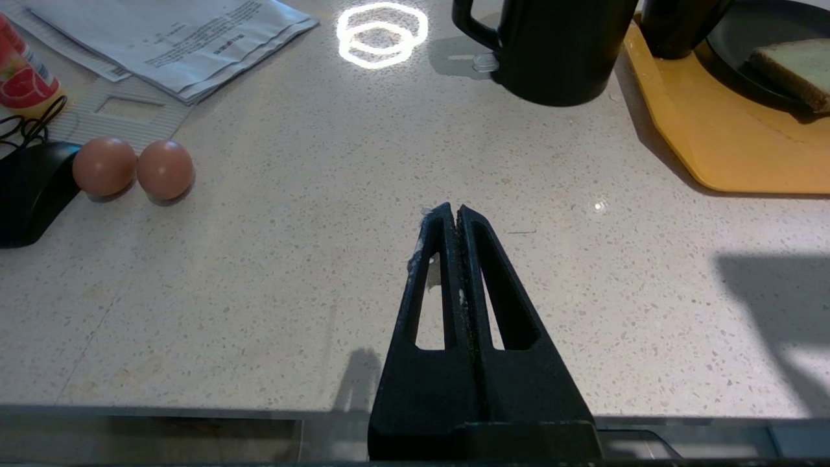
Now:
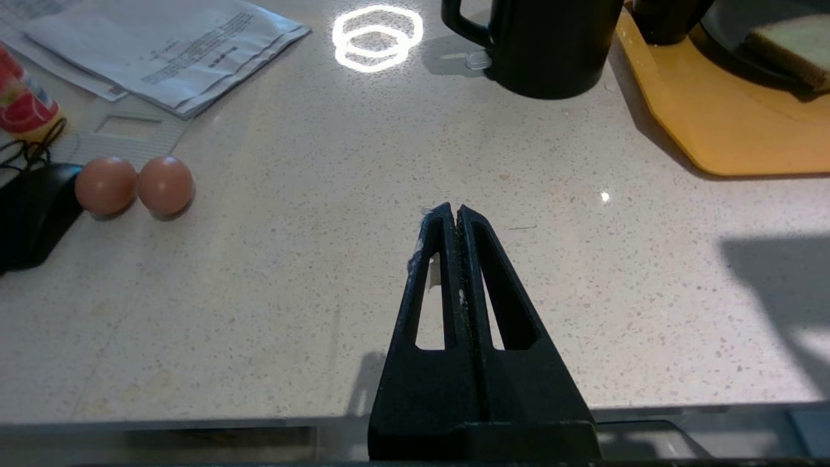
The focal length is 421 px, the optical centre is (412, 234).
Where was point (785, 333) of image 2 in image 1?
[775, 350]
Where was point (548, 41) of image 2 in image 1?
[556, 48]
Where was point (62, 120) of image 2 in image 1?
[62, 98]
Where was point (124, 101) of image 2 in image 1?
[126, 82]
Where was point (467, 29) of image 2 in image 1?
[477, 31]
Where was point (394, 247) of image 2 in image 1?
[393, 245]
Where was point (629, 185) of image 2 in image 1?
[629, 196]
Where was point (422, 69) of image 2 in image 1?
[429, 68]
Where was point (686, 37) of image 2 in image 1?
[691, 53]
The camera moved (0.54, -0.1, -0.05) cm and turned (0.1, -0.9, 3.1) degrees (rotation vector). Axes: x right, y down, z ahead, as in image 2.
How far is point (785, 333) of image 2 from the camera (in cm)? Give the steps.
Match in image 1: (775, 350)
Lens distortion: too large to triangulate
Depth by eye ≈ 30.8 cm
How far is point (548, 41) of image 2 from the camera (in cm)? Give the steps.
Match in image 1: (556, 48)
Lens distortion: small
Corrected for the turn = (556, 48) rotated by (-0.1, 0.9, -3.1) degrees = (553, 40)
Shift in x = 553 - 548 = 5 px, too small to triangulate
Depth by eye ≈ 41.4 cm
